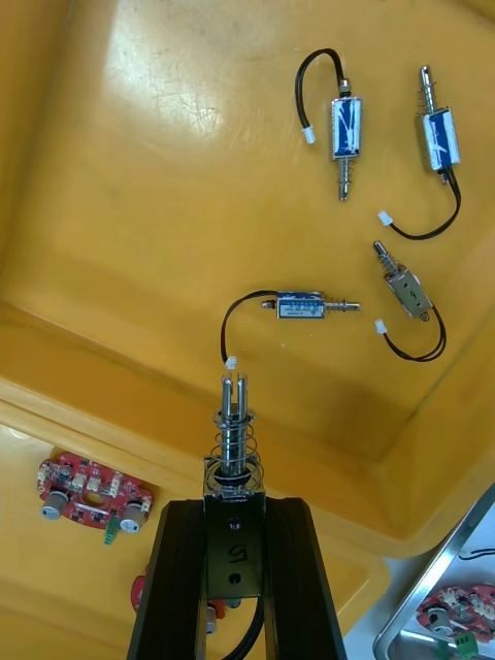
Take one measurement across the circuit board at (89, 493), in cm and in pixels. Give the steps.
Actual span ≈ 9.0 cm
Opposite edges: (38, 473), (147, 516)
Apparent span = √((147 - 38)² + (516 - 473)²) = 117 px
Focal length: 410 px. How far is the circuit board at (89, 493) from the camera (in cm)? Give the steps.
Distance from the camera = focal length · actual span / apparent span = 410 · 9.0 / 117 = 31.5 cm
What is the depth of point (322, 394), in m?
0.289
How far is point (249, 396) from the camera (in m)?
0.292
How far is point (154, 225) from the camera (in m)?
0.251
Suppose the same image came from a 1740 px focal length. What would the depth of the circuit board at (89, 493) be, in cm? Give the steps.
Distance from the camera = focal length · actual span / apparent span = 1740 · 9.0 / 117 = 133.8 cm
